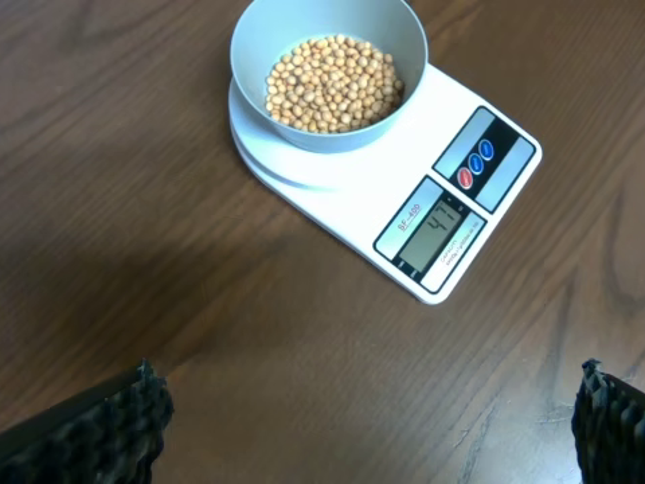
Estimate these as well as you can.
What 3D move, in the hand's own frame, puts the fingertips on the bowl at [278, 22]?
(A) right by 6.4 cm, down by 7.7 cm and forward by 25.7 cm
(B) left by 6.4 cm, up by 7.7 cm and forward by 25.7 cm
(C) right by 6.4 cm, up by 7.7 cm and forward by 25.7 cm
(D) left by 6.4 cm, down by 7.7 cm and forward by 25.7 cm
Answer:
B
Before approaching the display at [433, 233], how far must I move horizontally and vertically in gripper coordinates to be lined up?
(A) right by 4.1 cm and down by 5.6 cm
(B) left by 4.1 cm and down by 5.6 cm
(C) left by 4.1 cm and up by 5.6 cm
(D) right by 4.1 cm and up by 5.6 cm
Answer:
A
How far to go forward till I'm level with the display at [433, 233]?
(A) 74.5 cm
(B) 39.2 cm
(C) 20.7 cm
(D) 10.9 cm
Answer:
C
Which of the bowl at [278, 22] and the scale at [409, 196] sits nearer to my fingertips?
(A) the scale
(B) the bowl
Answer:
A
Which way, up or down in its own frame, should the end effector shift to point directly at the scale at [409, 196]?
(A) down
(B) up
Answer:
A
